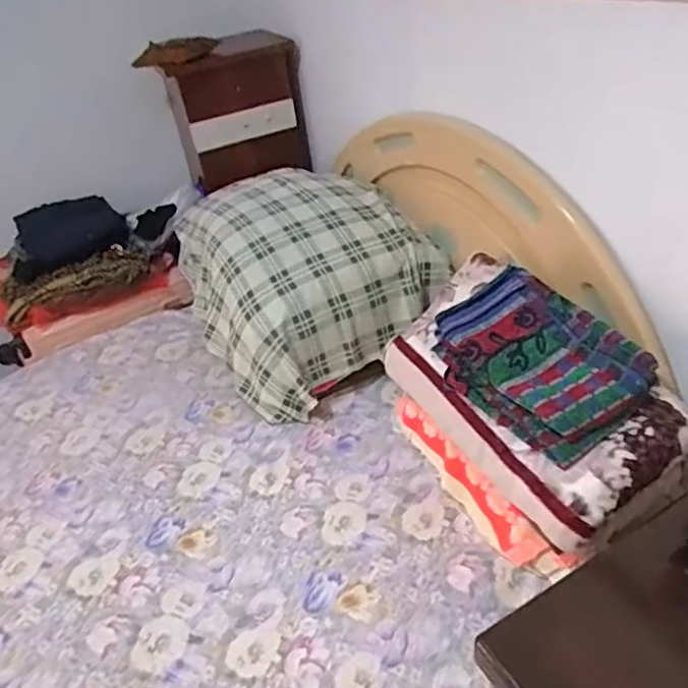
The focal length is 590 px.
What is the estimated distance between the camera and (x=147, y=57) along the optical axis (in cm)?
189.8

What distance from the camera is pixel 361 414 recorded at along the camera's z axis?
149.5 cm

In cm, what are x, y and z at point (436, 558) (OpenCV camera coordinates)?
(17.7, 41.3, 113.1)

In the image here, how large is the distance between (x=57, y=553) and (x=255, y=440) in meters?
0.483

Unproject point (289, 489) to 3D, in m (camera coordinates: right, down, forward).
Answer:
(-0.122, 0.325, 1.314)

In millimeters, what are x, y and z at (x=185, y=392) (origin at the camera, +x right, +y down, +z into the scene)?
(-445, 136, 1650)

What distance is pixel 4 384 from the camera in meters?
1.635

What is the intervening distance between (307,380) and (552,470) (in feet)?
2.161

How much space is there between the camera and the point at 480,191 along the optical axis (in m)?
1.328

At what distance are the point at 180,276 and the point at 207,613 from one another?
116.8cm

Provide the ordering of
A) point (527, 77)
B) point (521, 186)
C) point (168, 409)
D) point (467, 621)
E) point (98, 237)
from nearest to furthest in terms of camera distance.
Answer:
point (467, 621) → point (521, 186) → point (527, 77) → point (168, 409) → point (98, 237)

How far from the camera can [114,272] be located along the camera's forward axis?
1.851 m

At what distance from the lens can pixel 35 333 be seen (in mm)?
1763

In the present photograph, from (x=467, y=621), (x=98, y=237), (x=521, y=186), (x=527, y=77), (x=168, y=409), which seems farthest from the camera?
(x=98, y=237)

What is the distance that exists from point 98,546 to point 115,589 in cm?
11.8

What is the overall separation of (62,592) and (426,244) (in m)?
1.118

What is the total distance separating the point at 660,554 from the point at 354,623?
0.521 m

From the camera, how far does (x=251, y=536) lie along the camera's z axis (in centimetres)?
121.3

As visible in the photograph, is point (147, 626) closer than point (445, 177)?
Yes

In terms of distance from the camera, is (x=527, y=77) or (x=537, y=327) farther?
(x=527, y=77)

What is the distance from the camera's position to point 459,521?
1.200m

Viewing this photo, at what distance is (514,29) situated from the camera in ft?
4.464
